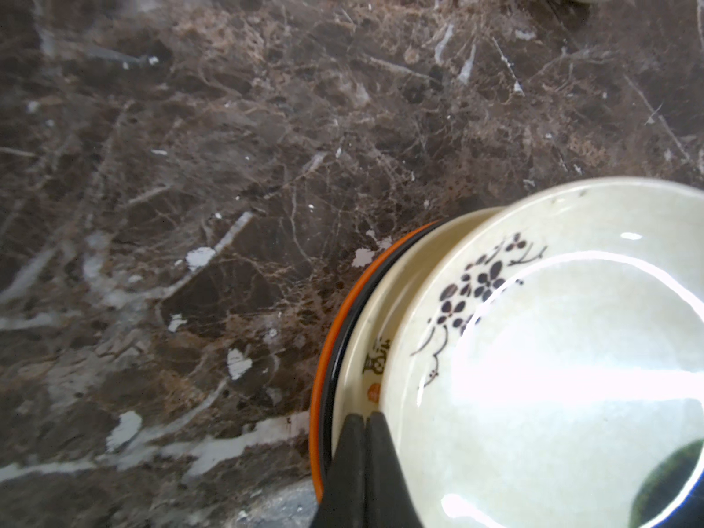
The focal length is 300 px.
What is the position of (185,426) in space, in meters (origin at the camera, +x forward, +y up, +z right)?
(0.108, -0.054, -0.059)

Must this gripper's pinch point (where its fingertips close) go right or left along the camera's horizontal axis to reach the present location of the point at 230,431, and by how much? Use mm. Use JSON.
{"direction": "left", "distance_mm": 47}

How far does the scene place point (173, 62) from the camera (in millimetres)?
115

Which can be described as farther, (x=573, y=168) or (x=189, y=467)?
(x=573, y=168)

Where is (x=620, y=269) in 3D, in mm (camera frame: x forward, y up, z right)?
(108, -2, 101)

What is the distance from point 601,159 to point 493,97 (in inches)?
3.36

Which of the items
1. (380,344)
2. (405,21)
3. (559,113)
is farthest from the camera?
(559,113)

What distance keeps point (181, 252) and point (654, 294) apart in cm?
17.9

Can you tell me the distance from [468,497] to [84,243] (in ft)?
0.521

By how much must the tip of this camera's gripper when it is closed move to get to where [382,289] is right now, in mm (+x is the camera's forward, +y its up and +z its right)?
(10, 42, 8)

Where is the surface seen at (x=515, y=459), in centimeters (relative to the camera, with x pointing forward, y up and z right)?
(11.1, -7.0, 6.2)

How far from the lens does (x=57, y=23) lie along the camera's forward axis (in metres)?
0.105

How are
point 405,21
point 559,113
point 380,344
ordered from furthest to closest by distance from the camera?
point 559,113 → point 405,21 → point 380,344

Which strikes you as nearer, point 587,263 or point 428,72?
point 587,263

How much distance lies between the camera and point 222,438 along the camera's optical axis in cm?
11.1

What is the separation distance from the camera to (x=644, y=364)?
11.3 centimetres

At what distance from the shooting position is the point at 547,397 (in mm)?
113

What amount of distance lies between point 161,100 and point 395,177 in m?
0.096

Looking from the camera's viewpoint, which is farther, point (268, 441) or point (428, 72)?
point (428, 72)

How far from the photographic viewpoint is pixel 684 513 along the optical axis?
0.360 feet

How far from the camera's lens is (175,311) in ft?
0.359

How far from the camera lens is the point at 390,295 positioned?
4.11 inches

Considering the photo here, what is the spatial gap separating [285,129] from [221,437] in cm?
11.4

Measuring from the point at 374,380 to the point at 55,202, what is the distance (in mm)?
120

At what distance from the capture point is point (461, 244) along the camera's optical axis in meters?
0.097

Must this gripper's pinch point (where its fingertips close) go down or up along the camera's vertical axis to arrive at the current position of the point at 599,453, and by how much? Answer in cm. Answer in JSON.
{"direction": "down", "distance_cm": 1.9}

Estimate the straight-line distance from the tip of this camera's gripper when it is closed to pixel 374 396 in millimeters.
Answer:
13
